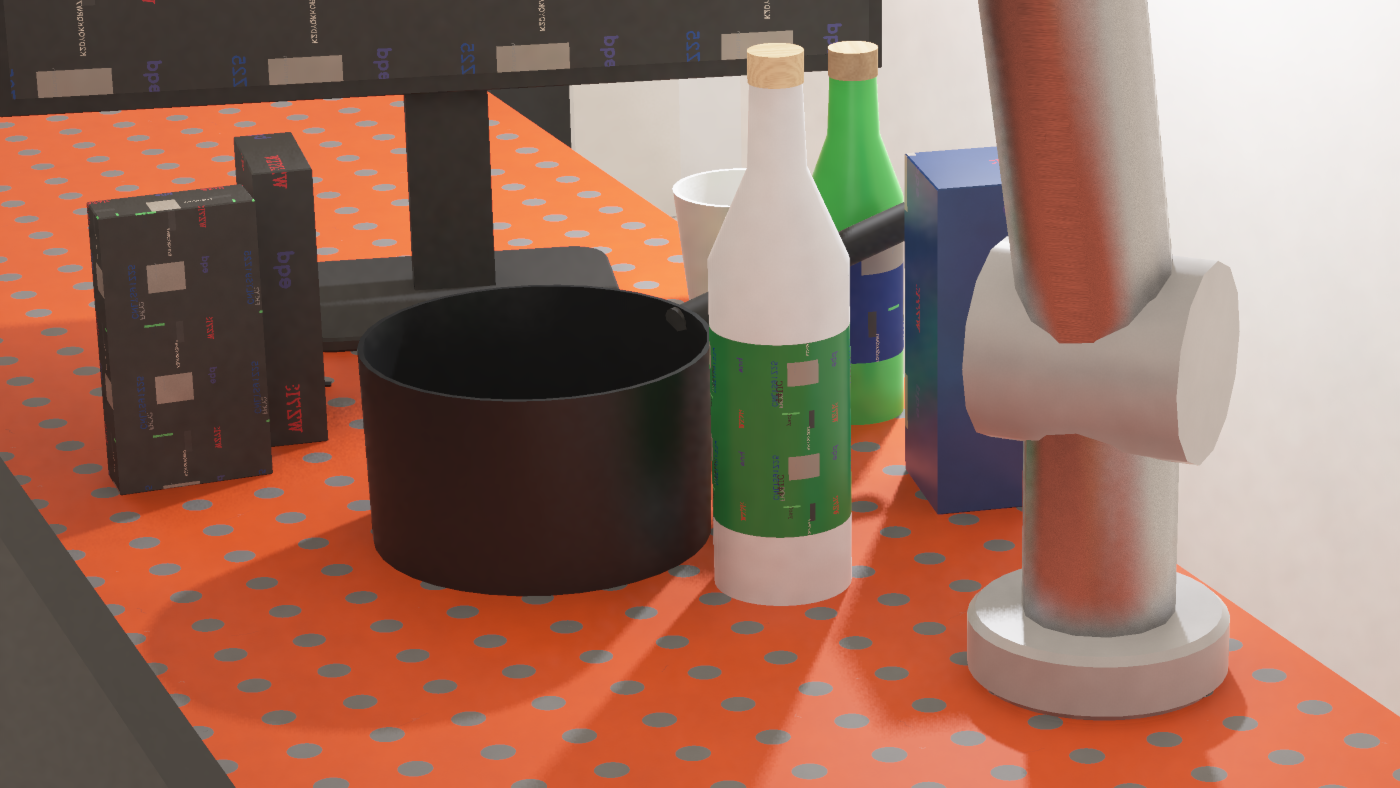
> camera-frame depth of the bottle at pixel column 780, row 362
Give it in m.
2.0
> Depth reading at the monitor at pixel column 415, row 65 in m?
2.4
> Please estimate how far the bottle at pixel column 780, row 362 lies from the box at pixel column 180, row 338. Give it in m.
0.4
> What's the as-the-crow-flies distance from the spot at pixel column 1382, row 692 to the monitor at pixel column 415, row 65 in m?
0.8
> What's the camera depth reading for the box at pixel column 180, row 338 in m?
2.2
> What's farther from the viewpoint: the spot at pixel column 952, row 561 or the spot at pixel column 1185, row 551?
spot at pixel column 1185, row 551
